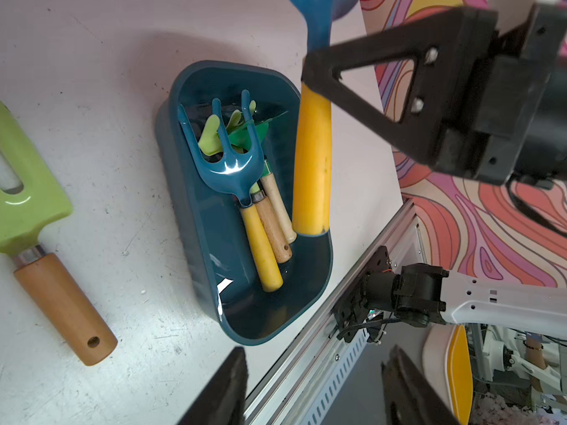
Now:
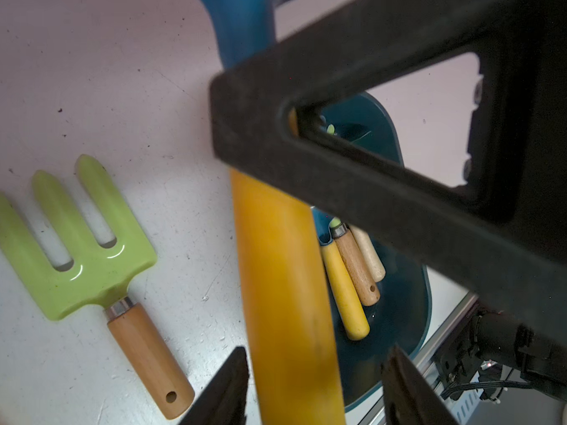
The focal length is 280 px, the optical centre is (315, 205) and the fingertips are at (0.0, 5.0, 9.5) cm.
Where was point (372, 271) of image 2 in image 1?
[286, 233]
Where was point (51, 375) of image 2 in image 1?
out of view
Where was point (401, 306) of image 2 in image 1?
[308, 265]
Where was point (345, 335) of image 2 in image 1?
[261, 287]
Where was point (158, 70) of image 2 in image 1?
[72, 14]
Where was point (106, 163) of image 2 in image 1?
[8, 103]
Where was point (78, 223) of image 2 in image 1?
out of view
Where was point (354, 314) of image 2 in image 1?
[269, 269]
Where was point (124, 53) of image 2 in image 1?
out of view
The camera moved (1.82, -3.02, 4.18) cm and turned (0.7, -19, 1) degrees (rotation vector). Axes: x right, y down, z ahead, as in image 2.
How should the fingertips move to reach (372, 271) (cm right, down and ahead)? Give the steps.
Same point in image 1: (286, 233)
Lens distortion: small
Corrected for the turn = (286, 233) rotated by (-0.7, 19, -1) degrees = (381, 237)
Disparity in y = 237 − 271 = -34 px
Pixels from centre = 237 − 205 = 32 px
Depth = (focal length × move down − pixels from centre × move ahead) / disparity = (280 × (-3.02) − 32 × 4.18) / (-34) = (-845.6 − 133.76) / (-34) = -979.36 / (-34) = 28.8 cm
Right of the camera ≈ 5.9 cm
Down from the camera ≈ 6.4 cm
From the fingertips = (right, down, depth) − fingertips = (5.9, 6.4, 28.8) − (0.0, 5.0, 9.5) = (5.9, 1.4, 19.3) cm
Between the fingers? no
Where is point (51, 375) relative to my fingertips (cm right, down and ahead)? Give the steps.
Same point in image 1: out of view, so can't triangulate
Estimated depth ≈ 18.5 cm
Right of the camera ≈ -17.5 cm
Down from the camera ≈ 10.6 cm
From the fingertips = (right, down, depth) − fingertips = (-17.5, 10.6, 18.5) − (0.0, 5.0, 9.5) = (-17.5, 5.6, 9.0) cm
Between the fingers? no
